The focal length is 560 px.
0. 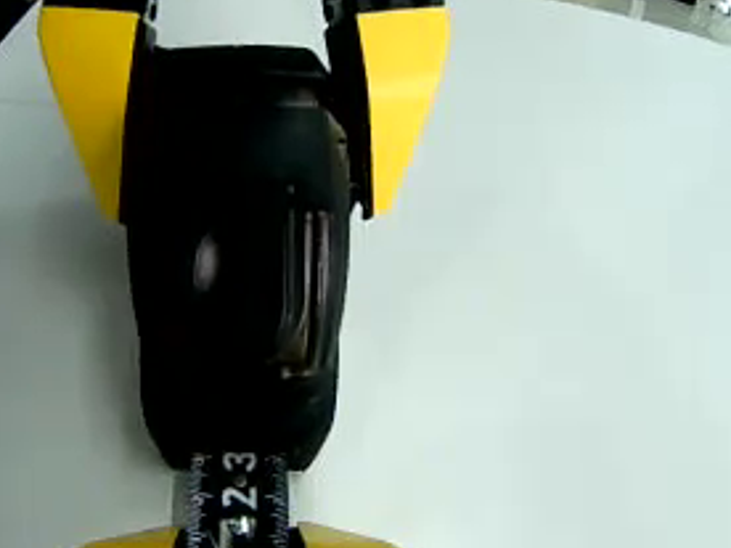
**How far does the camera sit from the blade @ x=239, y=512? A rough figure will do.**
4 in

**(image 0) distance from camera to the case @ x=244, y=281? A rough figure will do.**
4 in

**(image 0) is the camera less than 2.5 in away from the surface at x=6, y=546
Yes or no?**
No

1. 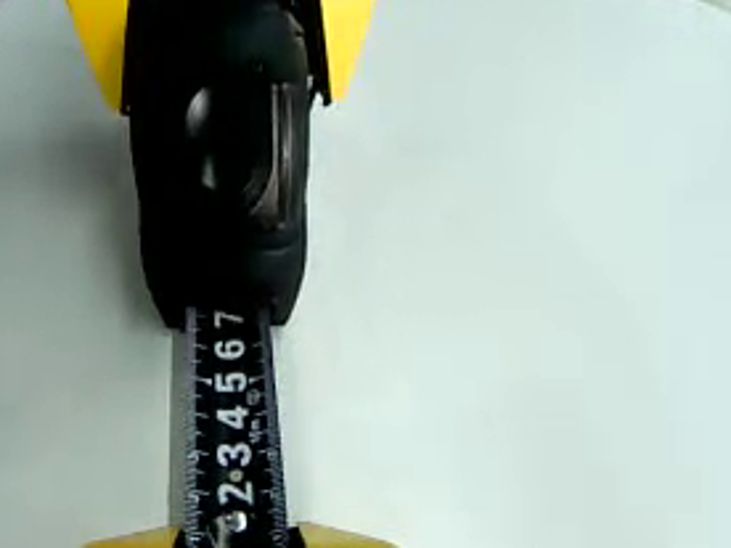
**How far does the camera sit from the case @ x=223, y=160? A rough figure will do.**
5 in

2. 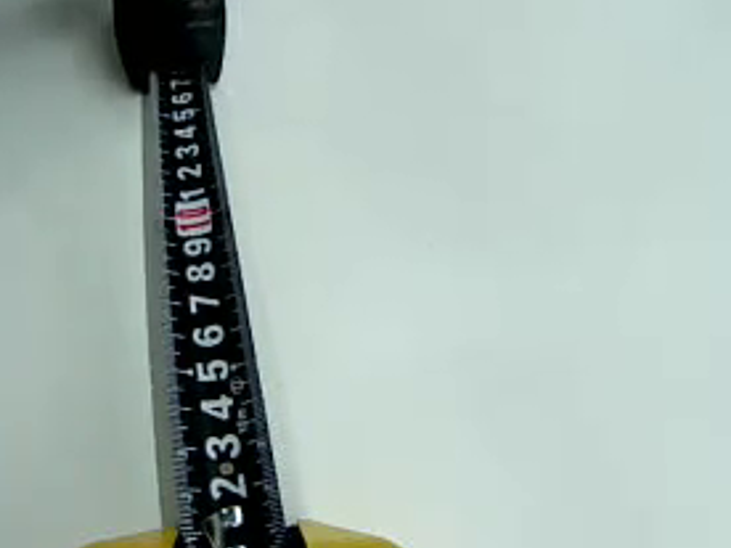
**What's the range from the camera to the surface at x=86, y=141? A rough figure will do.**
7 in

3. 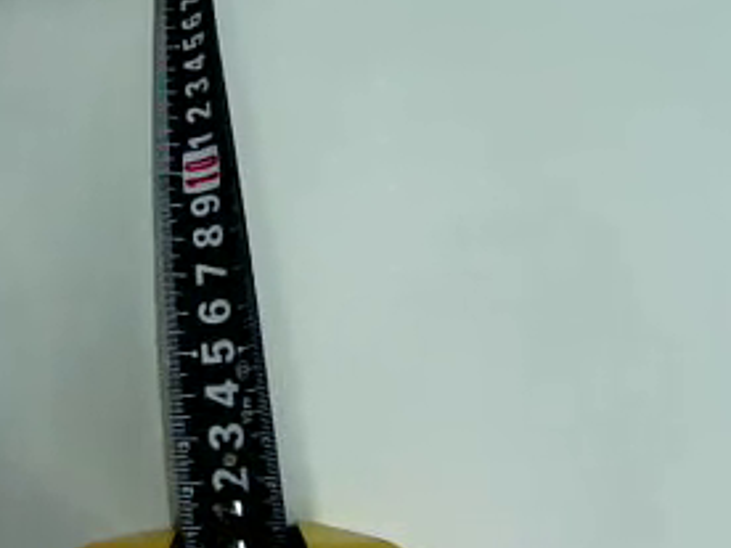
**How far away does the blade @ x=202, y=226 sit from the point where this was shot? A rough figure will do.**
5 in

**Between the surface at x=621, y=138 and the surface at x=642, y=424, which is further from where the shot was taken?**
The surface at x=621, y=138

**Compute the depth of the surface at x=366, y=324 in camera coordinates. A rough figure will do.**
6 in

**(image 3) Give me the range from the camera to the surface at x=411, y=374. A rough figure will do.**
6 in

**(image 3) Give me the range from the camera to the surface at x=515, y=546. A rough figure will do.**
5 in

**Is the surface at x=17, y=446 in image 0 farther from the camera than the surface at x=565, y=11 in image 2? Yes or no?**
No

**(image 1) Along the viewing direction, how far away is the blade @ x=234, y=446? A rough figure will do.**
5 in

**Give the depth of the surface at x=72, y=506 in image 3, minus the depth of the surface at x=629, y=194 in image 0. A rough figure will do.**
-5 in

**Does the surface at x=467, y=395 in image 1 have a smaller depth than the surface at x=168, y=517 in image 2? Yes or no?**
No

